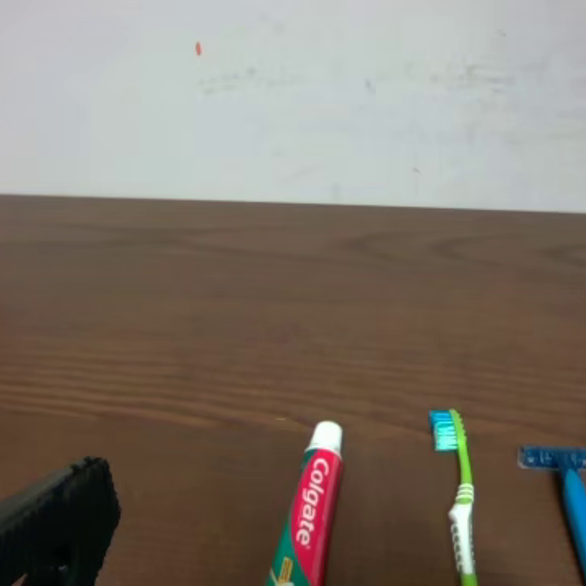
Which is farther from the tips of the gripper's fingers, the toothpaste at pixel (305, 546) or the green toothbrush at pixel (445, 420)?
green toothbrush

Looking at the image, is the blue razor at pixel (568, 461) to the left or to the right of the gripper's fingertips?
right

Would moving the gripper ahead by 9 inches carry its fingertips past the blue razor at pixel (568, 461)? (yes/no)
yes

